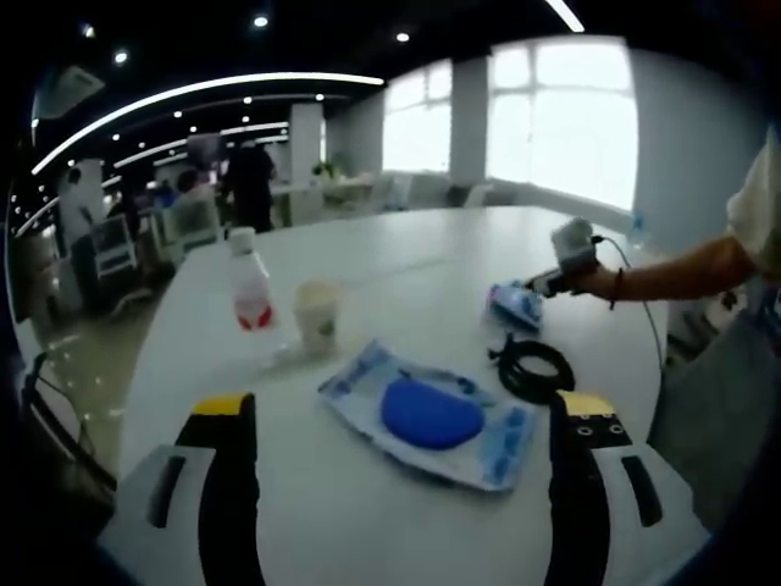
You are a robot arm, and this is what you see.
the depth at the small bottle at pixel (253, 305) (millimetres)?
256 mm
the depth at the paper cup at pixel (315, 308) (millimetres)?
292 mm
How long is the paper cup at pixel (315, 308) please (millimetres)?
97 mm
